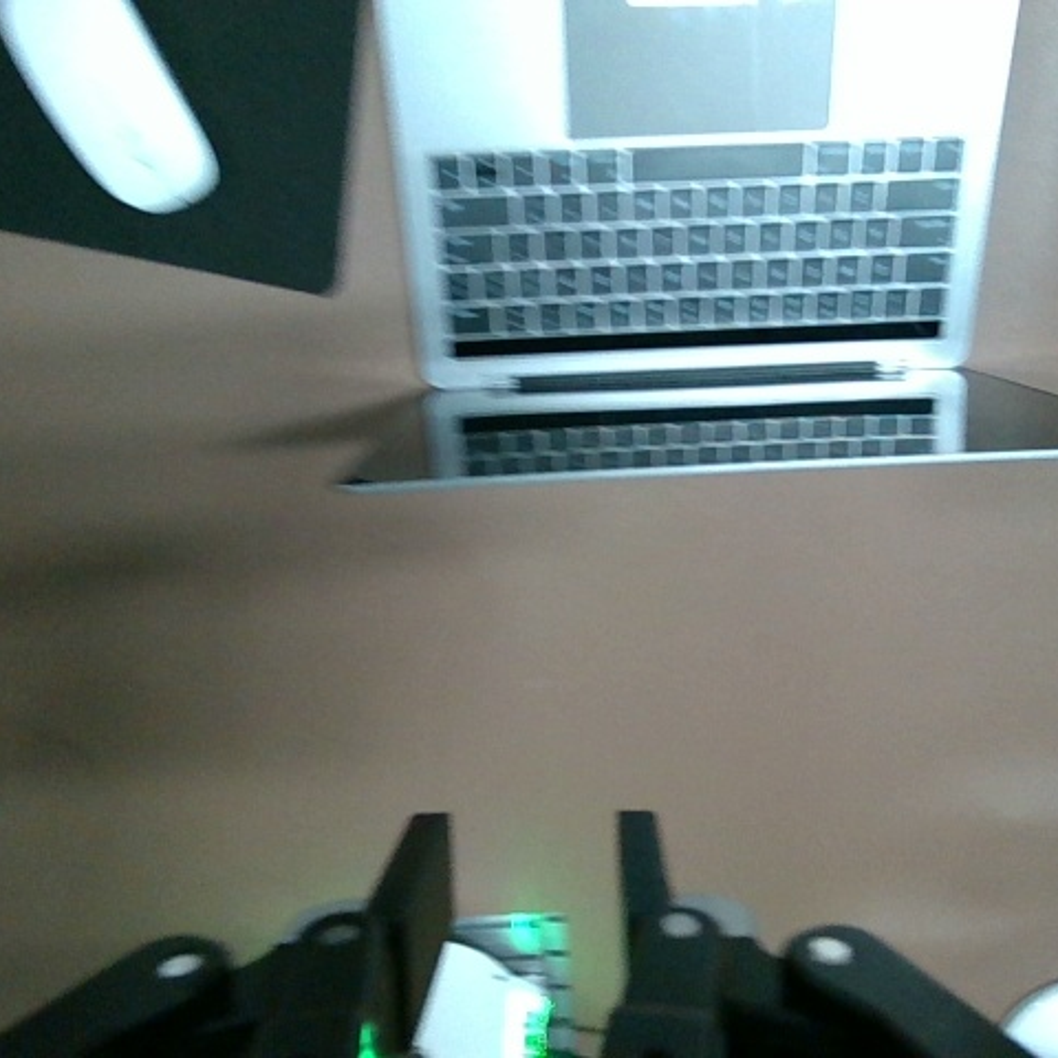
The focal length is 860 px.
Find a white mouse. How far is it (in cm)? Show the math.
Position in the image: (87, 56)
Endpoints: (53, 123), (163, 62)
Apparent size = sqrt((163 - 53)^2 + (123 - 62)^2) = 126 px
Real size ≈ 6.0 cm
Distance = focal length * real size / apparent size = 860 * 6.0 / 126 = 41.0 cm
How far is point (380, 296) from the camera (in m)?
0.458
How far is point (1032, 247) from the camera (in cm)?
45.8
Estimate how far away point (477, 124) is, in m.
0.422
